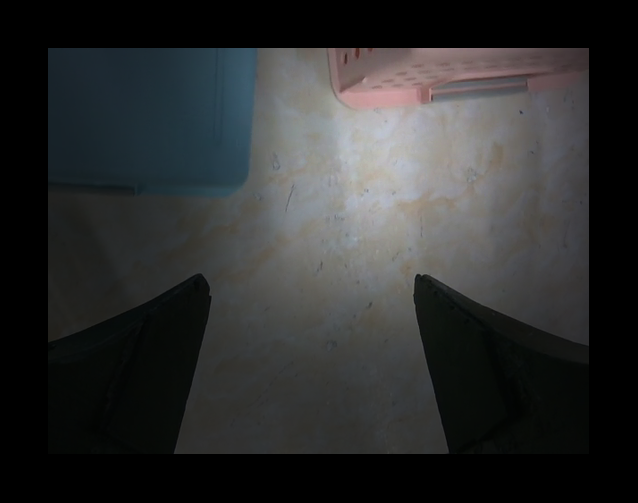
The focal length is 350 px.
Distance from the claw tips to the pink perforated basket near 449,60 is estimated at 0.123 m.
